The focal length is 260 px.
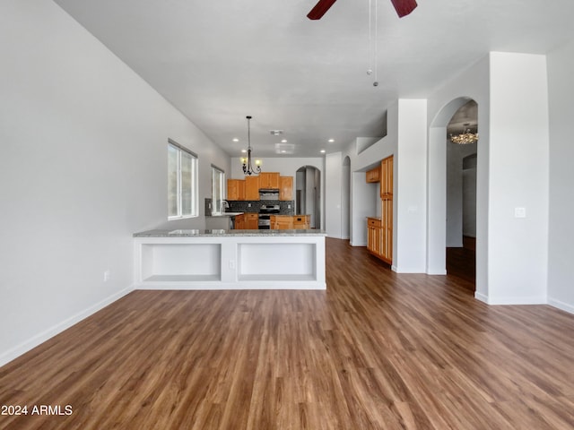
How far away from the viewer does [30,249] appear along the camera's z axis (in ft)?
6.85

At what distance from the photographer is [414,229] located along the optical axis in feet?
14.7

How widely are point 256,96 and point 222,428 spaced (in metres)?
4.11

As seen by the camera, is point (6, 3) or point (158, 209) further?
point (158, 209)

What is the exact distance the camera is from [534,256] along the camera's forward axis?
3.14 metres

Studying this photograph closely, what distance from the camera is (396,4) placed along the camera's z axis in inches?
68.4

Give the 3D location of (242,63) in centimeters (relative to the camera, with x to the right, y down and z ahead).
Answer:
(-54, -184, 321)

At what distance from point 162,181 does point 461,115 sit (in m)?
5.61

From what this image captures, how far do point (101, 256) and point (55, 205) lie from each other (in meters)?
0.81

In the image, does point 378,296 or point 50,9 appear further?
point 378,296

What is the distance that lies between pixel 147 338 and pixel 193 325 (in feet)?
1.30

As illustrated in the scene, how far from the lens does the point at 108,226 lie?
301 centimetres

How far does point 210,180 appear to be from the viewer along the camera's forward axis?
6.88 m

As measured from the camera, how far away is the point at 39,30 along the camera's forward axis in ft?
7.13

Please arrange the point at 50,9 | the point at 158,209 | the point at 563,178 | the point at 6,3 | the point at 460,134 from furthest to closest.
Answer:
the point at 460,134
the point at 158,209
the point at 563,178
the point at 50,9
the point at 6,3

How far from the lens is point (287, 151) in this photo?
8.41 metres

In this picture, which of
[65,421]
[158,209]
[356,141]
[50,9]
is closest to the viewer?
[65,421]

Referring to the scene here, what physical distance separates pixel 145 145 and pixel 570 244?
17.5ft

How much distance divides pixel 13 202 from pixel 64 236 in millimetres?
530

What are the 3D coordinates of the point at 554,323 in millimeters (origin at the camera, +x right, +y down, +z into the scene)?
(2617, 1065, 2588)

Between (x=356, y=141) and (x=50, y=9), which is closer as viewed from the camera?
(x=50, y=9)

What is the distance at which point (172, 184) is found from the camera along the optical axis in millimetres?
4945

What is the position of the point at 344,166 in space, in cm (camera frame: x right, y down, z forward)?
(187, -158, 855)
